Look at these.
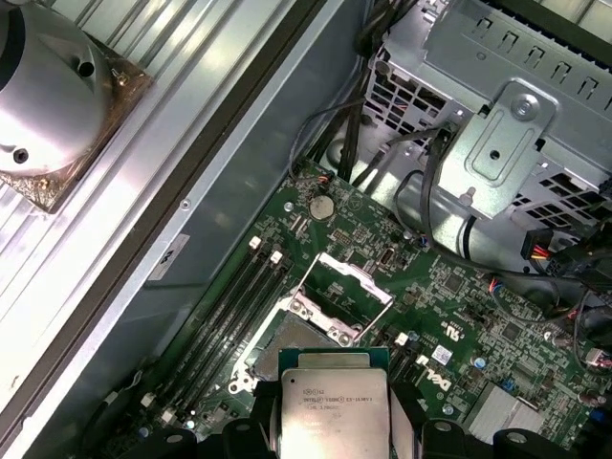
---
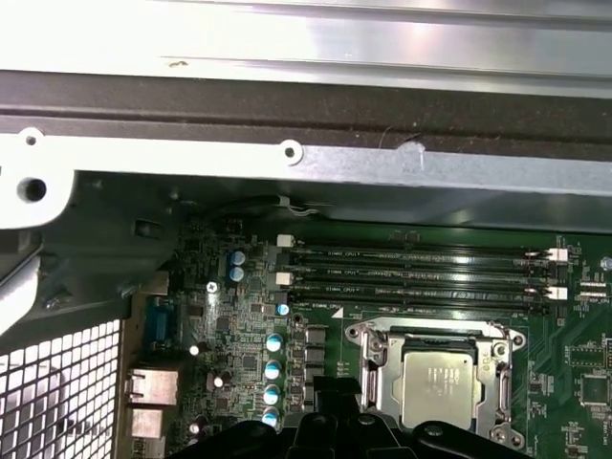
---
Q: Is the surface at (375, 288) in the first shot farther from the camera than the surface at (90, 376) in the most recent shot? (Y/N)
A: Y.
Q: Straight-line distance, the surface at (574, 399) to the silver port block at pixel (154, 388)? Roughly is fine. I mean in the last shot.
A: 23 cm.
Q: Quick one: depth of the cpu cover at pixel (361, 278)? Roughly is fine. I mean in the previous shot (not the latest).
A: 26 cm.
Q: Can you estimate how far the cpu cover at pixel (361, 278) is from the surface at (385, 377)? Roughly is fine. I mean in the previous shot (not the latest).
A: 11 cm.
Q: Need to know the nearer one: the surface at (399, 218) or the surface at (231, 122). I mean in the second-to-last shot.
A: The surface at (231, 122).
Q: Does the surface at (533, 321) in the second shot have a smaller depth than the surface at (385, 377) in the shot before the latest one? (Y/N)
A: N.
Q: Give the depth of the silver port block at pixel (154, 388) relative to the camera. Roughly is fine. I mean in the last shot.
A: 19 cm.
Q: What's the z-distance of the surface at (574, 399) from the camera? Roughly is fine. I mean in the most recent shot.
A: 21 cm.
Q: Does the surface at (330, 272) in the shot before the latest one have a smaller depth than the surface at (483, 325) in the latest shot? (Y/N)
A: N.
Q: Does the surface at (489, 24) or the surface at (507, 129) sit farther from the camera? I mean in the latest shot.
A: The surface at (489, 24).
